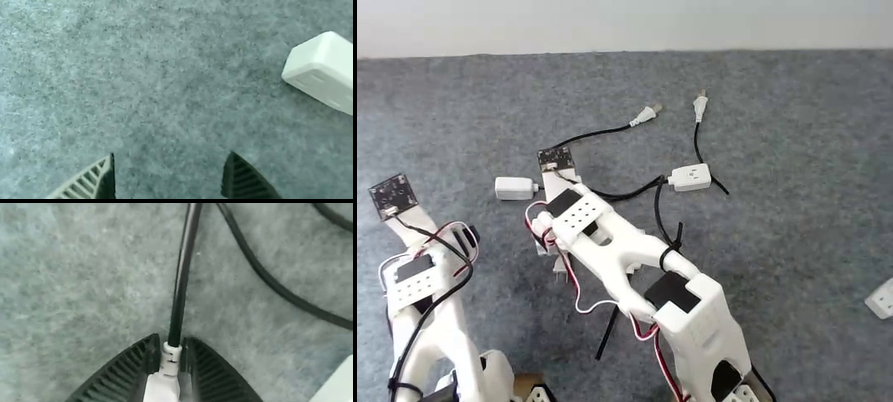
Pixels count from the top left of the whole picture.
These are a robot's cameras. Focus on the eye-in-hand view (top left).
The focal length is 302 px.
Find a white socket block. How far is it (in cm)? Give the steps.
Pixel: (329, 71)
Edges: (316, 99), (348, 41)
Size in pixels = √((348 − 316)² + (99 − 41)²) = 66 px
Real size ≈ 3.4 cm
Depth = focal length × real size / size in pixels = 302 × 3.4 / 66 = 15.6 cm
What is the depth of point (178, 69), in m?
0.169
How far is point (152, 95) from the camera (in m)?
0.166
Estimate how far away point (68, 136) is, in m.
0.160
